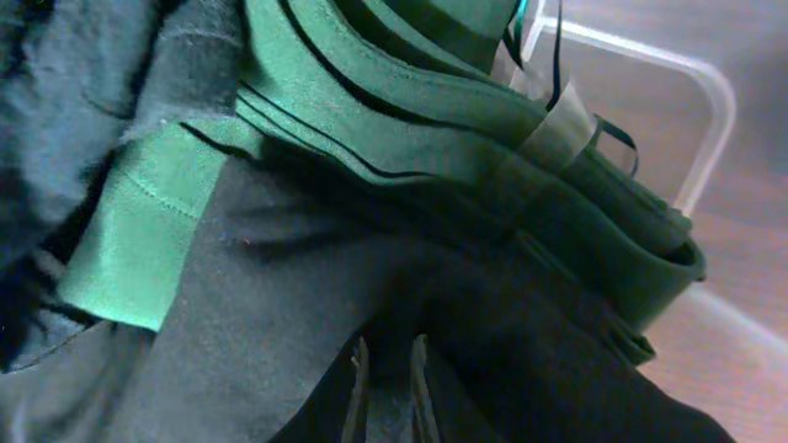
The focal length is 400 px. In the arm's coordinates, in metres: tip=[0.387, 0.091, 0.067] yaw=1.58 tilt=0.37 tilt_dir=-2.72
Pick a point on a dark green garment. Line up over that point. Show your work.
Dark green garment: pixel (387, 103)
Going straight down, the gripper lands at: (389, 366)
Error right in the image ≈ -0.002 m
Error up in the image ≈ 0.061 m
Image right, in the arm's axes = (cos(yaw), sin(yaw)) = (cos(1.58), sin(1.58)) = (-0.009, 1.000)
Image up, in the arm's axes = (-sin(yaw), cos(yaw)) = (-1.000, -0.009)
Move = error right · image right + error up · image up = -0.002 · (-0.009, 1.000) + 0.061 · (-1.000, -0.009) = (-0.061, -0.003) m
Goal = tip + move = (0.387, 0.091) + (-0.061, -0.003) = (0.326, 0.088) m
Length of the move = √((-0.061)² + (-0.003)²) = 0.061 m
Lined up before moving (within 0.02 m)? 0.061 ≥ 0.02, so no
